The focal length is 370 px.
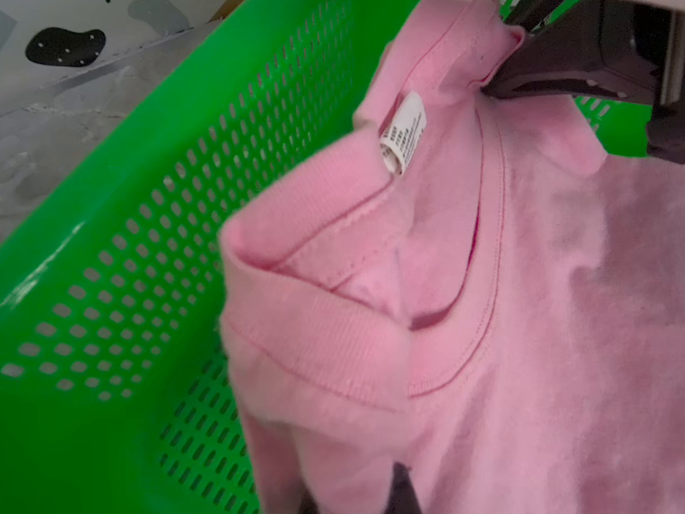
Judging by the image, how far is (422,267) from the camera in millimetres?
140

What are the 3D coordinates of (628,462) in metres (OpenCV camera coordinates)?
(0.103, 0.069, 0.123)

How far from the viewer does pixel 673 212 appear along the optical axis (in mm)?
160

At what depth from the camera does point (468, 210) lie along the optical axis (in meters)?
0.152

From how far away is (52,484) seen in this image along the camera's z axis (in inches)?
5.87

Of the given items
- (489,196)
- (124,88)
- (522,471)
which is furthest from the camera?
(124,88)

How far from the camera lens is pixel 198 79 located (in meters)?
0.156

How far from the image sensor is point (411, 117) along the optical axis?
13.2cm

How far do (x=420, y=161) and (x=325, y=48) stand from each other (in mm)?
106

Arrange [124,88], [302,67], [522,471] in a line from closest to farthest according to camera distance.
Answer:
[522,471] < [302,67] < [124,88]

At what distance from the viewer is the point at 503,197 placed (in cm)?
16.1

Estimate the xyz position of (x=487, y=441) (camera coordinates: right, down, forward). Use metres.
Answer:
(0.052, 0.062, 0.127)

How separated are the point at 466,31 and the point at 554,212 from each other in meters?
0.083

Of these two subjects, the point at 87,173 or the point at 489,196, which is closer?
the point at 87,173

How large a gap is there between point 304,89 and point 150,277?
125mm

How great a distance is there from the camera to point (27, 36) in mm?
251

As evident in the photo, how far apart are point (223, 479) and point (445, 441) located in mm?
120

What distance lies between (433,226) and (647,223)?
0.346 ft

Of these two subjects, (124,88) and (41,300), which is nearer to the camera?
(41,300)

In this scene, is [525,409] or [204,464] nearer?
[525,409]

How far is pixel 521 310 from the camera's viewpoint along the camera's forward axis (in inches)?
5.83

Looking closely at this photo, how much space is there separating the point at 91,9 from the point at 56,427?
0.828 ft

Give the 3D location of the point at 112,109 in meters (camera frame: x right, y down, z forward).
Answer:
(-0.148, -0.089, 0.251)
